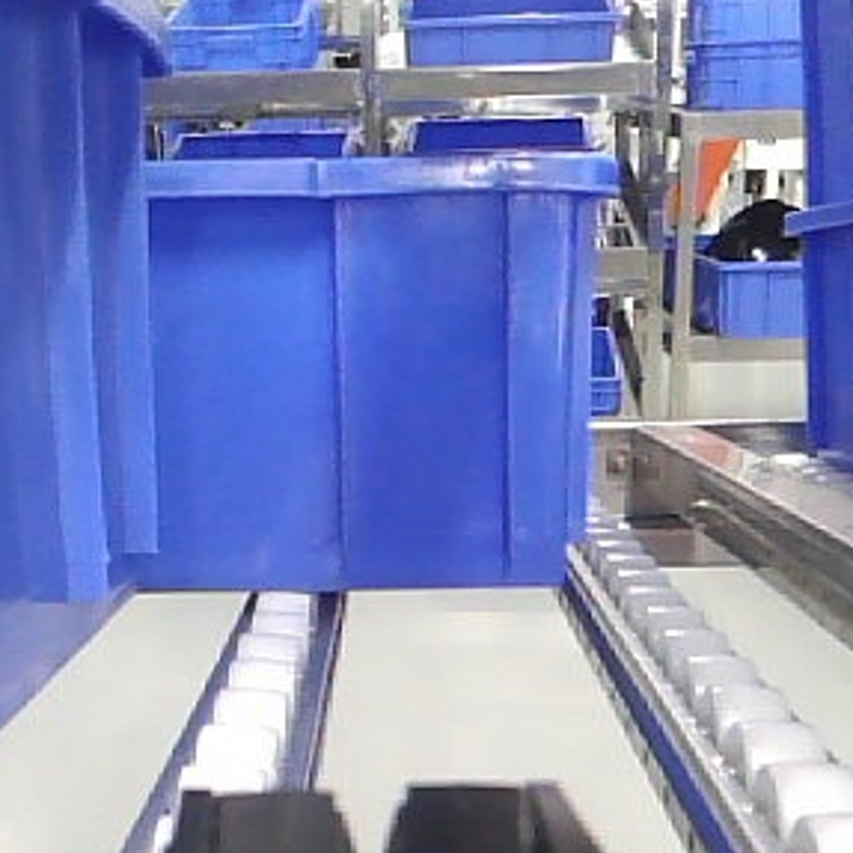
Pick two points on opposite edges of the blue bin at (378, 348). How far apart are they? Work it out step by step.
Actual span ≈ 16.9 cm
Edge pixels: (378, 159), (378, 584)
Span in pixels = 584 - 159 = 425 px
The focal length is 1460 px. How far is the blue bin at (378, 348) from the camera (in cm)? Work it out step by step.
Distance from the camera = focal length × actual span / span in pixels = 1460 × 16.9 / 425 = 58.1 cm
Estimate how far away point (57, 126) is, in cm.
38.0
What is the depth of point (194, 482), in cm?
58.6
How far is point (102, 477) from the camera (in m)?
0.437
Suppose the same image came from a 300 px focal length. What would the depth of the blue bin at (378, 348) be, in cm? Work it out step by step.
Distance from the camera = focal length × actual span / span in pixels = 300 × 16.9 / 425 = 11.9 cm
